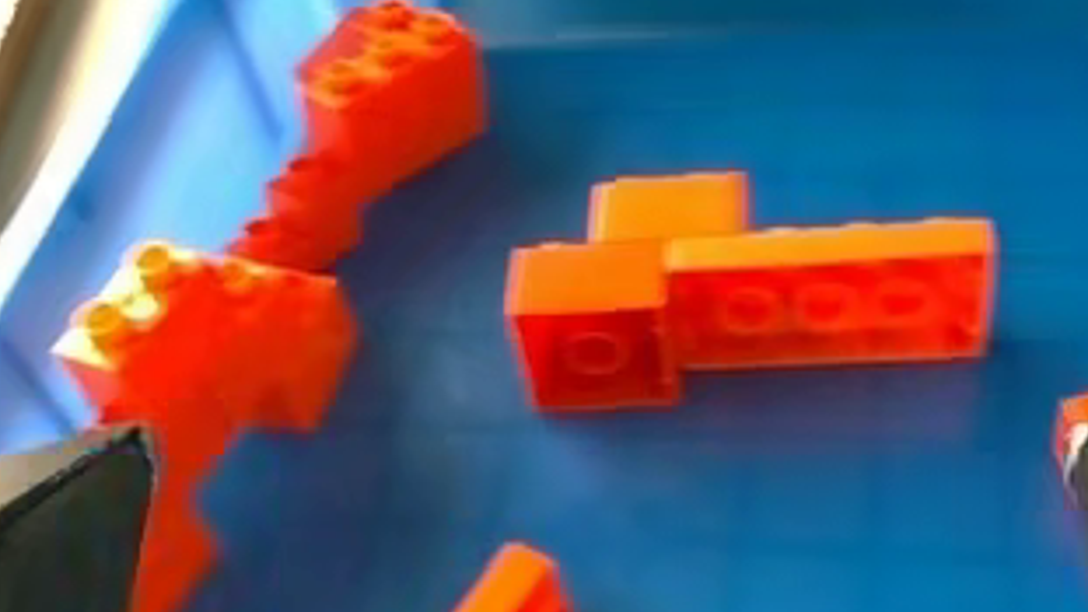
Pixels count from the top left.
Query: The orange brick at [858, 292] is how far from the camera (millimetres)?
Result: 250 mm or so.
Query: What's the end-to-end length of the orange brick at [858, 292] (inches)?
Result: Roughly 2.3 in at its longest.
